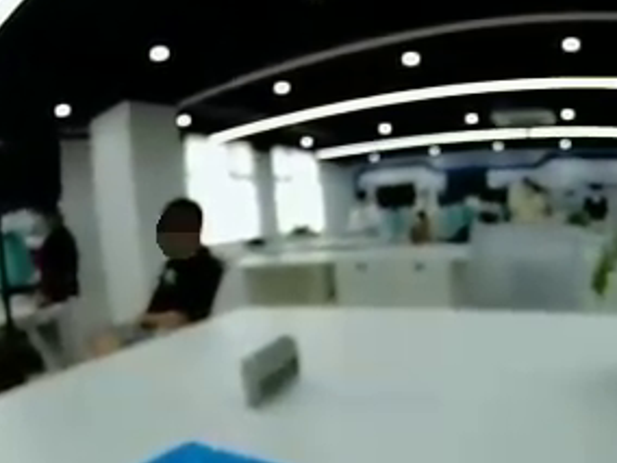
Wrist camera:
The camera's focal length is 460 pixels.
Work out how far the point at [463, 177] is from the camera's viewpoint. (Unit: cm) Tell me briefly.
Depth: 512 centimeters.

Work out how far the point at [72, 357] is from the camera's viewpoint. (Unit: cm) Tell me briefly.
Depth: 224 centimeters.

Work out how far the point at [466, 155] is from the camera's viewpoint. (Unit: cm) Tell me briefly.
Depth: 511 centimeters.

Work out how far the point at [422, 331] is from the camera's viewpoint. (Unit: cm) Tell me briefly.
Depth: 91 centimeters.

Work out how far the point at [403, 338] is from the camera's viewpoint. (Unit: cm) Tell me briefly.
Depth: 88 centimeters.

